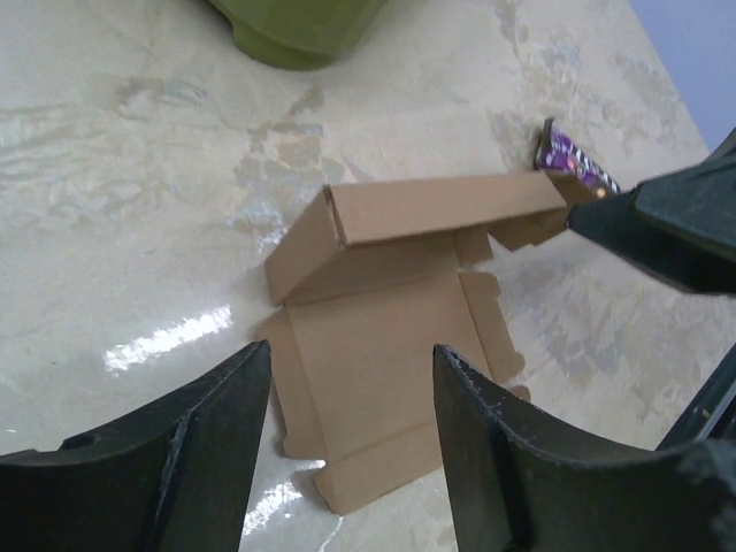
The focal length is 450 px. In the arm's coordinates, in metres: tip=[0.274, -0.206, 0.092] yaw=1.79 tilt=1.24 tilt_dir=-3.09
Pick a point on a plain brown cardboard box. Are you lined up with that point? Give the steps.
Plain brown cardboard box: pixel (366, 281)
Going straight down, the gripper lands at: (279, 384)
Gap right in the picture ≈ 0.046 m
Gap up in the picture ≈ 0.061 m
Picture right, in the arm's axes = (cos(yaw), sin(yaw)) = (cos(1.79), sin(1.79)) = (-0.217, 0.976)
Picture up, in the arm's axes = (-sin(yaw), cos(yaw)) = (-0.976, -0.217)
Move = gap right · picture right + gap up · picture up = 0.046 · (-0.217, 0.976) + 0.061 · (-0.976, -0.217) = (-0.070, 0.032) m
Goal = tip + move = (0.274, -0.206) + (-0.070, 0.032) = (0.204, -0.174) m
Length of the move = √((-0.070)² + 0.032²) = 0.077 m
Lined up (within 0.02 m)? 0.077 ≥ 0.02, so no
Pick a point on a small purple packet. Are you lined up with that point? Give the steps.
Small purple packet: pixel (558, 154)
Going straight down, the gripper lands at: (279, 384)
Gap right in the picture ≈ 0.207 m
Gap up in the picture ≈ 0.190 m
Picture right, in the arm's axes = (cos(yaw), sin(yaw)) = (cos(1.79), sin(1.79)) = (-0.217, 0.976)
Picture up, in the arm's axes = (-sin(yaw), cos(yaw)) = (-0.976, -0.217)
Move = gap right · picture right + gap up · picture up = 0.207 · (-0.217, 0.976) + 0.190 · (-0.976, -0.217) = (-0.230, 0.161) m
Goal = tip + move = (0.274, -0.206) + (-0.230, 0.161) = (0.044, -0.045) m
Length of the move = √((-0.230)² + 0.161²) = 0.281 m
Lined up (within 0.02 m)? 0.281 ≥ 0.02, so no
